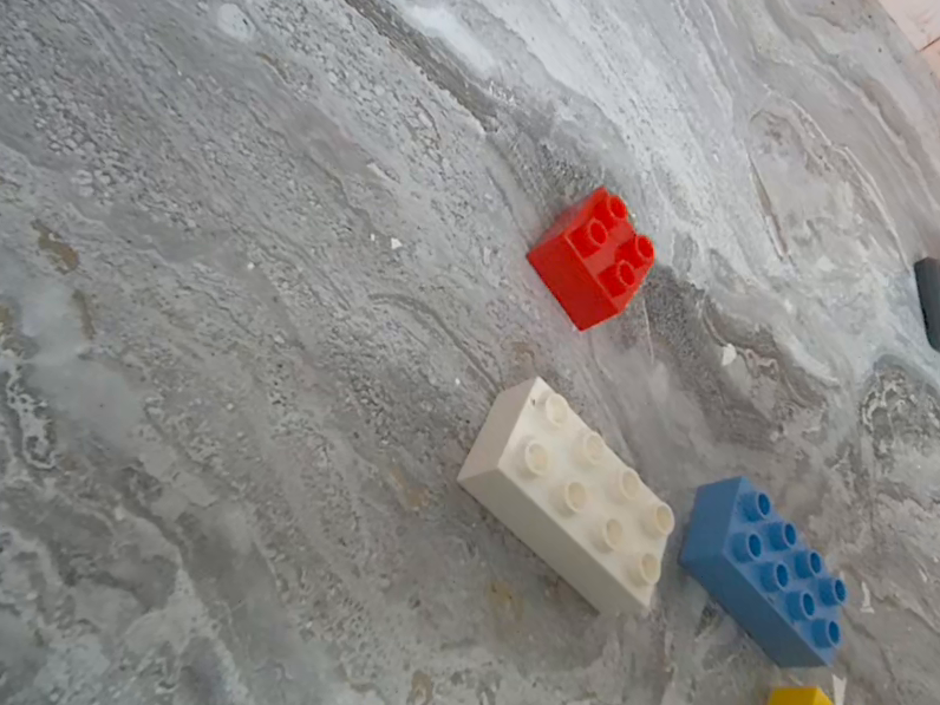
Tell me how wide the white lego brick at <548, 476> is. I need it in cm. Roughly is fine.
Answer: 4 centimetres
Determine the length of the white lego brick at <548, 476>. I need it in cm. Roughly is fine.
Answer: 7 centimetres
